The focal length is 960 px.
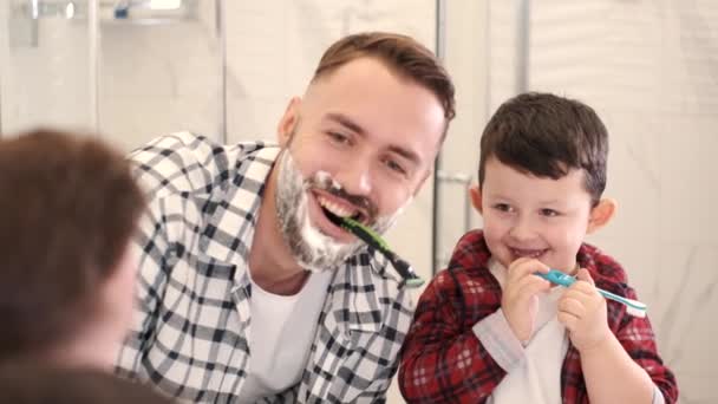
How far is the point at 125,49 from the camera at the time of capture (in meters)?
2.25

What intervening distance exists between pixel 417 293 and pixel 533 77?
1.84 ft

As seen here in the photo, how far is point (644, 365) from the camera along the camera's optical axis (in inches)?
47.1

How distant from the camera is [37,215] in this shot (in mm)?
362

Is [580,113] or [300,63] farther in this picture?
[300,63]

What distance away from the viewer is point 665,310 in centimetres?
183

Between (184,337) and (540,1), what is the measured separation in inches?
42.2

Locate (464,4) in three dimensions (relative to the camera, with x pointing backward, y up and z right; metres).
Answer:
(-2.03, 0.42, 0.22)

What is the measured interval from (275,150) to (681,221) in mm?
906

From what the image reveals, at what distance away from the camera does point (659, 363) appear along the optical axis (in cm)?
121

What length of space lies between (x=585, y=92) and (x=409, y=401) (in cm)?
88

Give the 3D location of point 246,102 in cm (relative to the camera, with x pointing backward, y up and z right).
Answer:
(-227, 24, -27)

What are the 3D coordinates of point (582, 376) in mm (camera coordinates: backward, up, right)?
(-1176, -213, 274)

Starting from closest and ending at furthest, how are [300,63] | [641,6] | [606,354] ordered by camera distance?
1. [606,354]
2. [641,6]
3. [300,63]

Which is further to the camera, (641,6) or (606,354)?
(641,6)

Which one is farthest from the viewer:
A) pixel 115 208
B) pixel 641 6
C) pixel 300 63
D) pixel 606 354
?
pixel 300 63

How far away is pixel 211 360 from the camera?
3.90 feet

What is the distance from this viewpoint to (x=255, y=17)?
2.25 metres

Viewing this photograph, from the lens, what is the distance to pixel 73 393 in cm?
31

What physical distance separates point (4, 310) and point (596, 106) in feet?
5.36

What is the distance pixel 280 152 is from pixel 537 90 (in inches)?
31.8

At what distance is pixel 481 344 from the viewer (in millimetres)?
1181

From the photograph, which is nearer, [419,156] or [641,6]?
[419,156]
